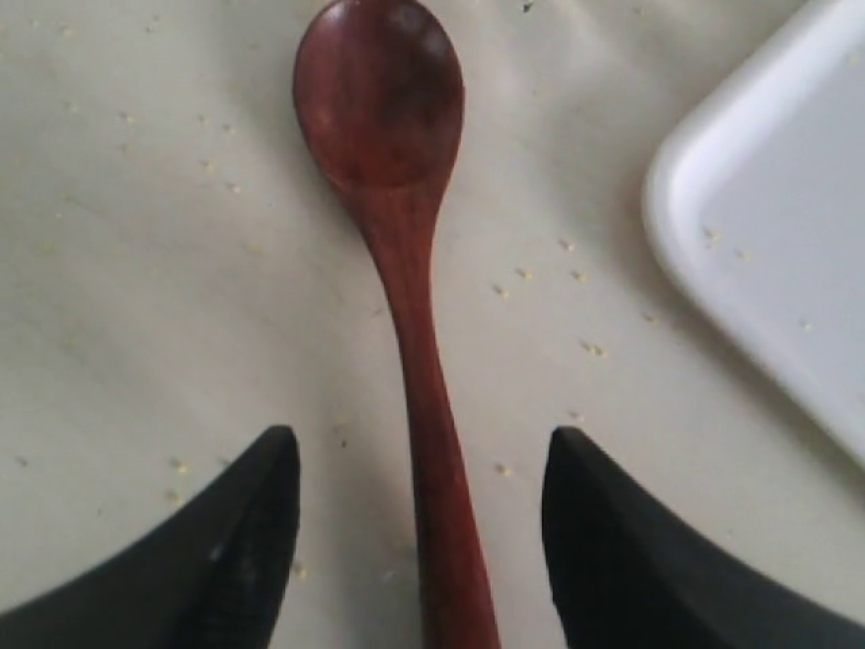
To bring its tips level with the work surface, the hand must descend 2.8 centimetres.
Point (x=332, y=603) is 0.0 centimetres above the work surface.
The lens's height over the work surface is 15.1 centimetres.
